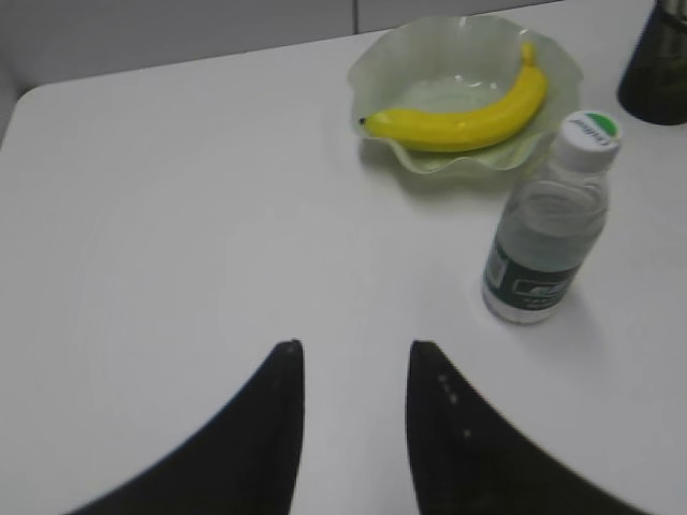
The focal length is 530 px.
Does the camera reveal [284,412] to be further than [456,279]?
No

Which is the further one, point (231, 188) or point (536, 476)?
point (231, 188)

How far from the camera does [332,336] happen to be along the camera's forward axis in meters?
0.398

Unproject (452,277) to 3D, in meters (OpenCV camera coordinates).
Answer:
(0.087, 0.031, 0.420)

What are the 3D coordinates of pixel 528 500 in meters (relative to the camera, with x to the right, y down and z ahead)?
(0.022, 0.031, 0.063)

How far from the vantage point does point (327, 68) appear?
0.593 m

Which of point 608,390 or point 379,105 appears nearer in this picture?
point 608,390

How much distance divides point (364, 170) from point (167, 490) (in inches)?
17.50

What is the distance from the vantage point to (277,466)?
0.278ft

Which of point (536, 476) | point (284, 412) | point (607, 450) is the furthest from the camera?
point (607, 450)

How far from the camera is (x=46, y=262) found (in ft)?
1.519

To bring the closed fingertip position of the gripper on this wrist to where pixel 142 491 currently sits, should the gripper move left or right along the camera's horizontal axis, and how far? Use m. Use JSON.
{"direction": "left", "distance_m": 0.027}

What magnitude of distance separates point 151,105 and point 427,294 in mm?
372

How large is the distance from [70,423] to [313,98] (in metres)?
0.375

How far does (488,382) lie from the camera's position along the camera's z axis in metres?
0.368

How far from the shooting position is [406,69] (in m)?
0.542

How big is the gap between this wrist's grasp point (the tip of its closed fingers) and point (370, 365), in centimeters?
26.9

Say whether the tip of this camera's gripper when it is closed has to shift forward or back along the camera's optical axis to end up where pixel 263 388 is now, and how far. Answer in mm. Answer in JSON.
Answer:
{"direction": "back", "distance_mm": 26}

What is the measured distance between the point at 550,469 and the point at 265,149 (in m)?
0.480

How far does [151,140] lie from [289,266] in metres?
0.224

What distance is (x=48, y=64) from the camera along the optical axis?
1.956 feet

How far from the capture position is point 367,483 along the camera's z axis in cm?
33.6

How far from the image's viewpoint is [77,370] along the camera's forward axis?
1.309 feet

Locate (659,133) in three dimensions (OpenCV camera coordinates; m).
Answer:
(0.293, -0.097, 0.495)

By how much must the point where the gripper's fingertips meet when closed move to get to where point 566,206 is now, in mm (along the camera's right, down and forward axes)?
(121, -53, 175)

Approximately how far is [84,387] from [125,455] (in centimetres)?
6.5

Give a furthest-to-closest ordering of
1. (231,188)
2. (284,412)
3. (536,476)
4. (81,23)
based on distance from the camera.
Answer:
(81,23) > (231,188) > (284,412) > (536,476)
